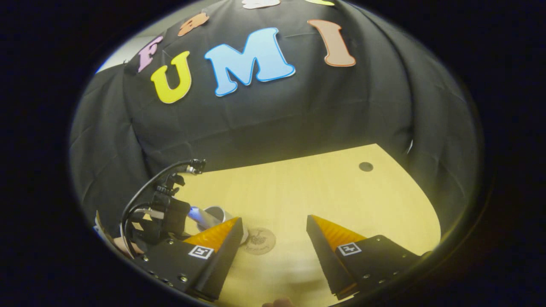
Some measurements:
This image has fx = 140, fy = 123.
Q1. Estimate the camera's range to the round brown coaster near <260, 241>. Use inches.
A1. About 11.1 in

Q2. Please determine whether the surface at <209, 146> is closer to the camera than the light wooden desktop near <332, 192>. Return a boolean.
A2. False

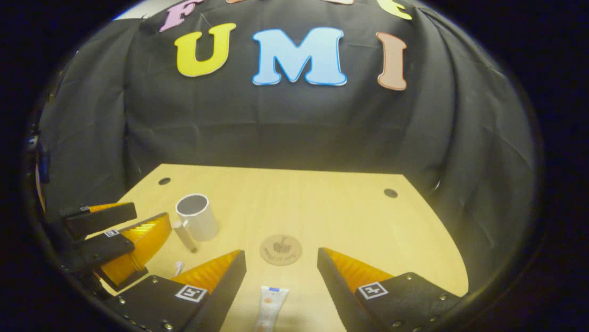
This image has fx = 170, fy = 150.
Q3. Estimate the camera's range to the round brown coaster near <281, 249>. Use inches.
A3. About 12.9 in

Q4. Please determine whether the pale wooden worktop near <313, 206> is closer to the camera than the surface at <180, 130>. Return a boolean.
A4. True

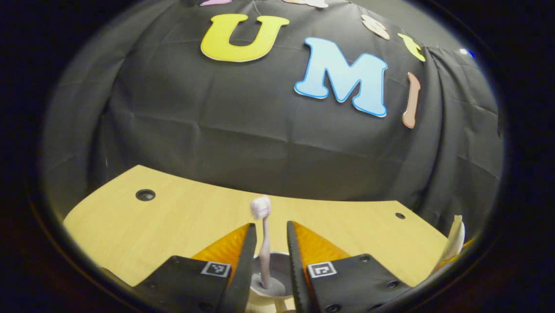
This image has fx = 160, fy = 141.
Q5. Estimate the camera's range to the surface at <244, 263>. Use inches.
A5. About 2.7 in

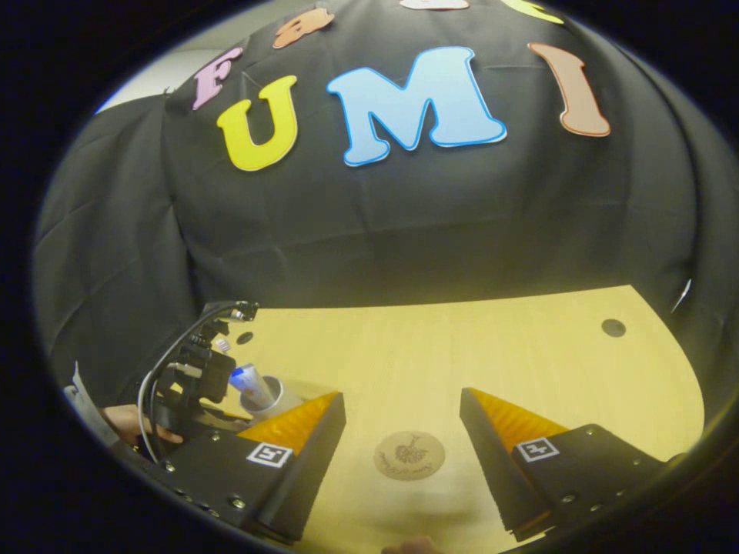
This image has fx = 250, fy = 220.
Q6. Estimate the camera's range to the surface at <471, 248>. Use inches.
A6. About 19.6 in

